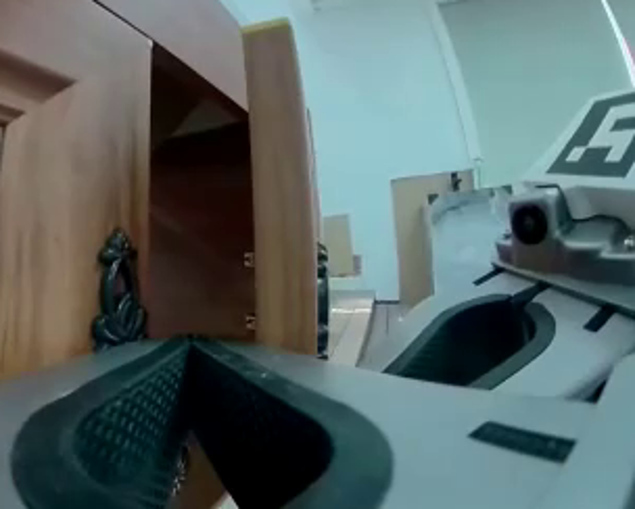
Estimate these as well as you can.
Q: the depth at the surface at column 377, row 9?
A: roughly 269 centimeters
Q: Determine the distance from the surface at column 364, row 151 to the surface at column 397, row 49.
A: roughly 104 centimeters
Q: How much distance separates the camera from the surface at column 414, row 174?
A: roughly 280 centimeters
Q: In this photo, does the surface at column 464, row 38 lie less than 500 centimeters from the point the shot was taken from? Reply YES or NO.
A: YES
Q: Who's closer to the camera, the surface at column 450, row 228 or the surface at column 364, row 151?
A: the surface at column 450, row 228
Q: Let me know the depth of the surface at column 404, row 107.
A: roughly 276 centimeters
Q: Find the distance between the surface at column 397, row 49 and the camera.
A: roughly 271 centimeters
